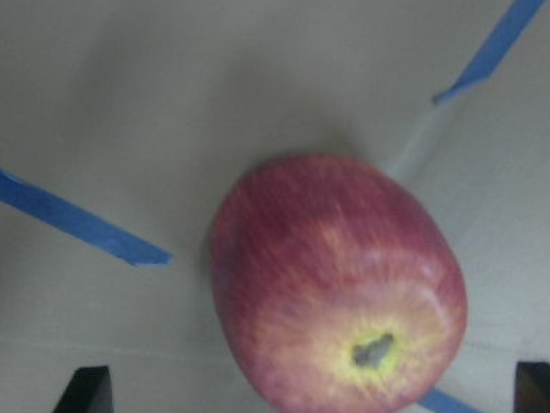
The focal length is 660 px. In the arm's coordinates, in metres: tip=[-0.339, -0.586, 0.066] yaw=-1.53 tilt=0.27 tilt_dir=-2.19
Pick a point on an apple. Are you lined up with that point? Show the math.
Apple: pixel (340, 295)
Spot straight below the gripper: (278, 313)
Error right in the picture ~ 0.016 m
Error up in the picture ~ 0.006 m
Picture right, in the arm's axes = (cos(yaw), sin(yaw)) = (cos(-1.53), sin(-1.53)) = (0.041, -0.999)
Picture up, in the arm's axes = (-sin(yaw), cos(yaw)) = (0.999, 0.041)
Move = error right * picture right + error up * picture up = 0.016 * (0.041, -0.999) + 0.006 * (0.999, 0.041) = (0.007, -0.016) m
New position = tip + move = (-0.339, -0.586) + (0.007, -0.016) = (-0.332, -0.602) m
Distance to move = sqrt(0.007**2 + (-0.016)**2) = 0.017 m
Lined up (within 0.02 m)? 0.017 < 0.02, so yes
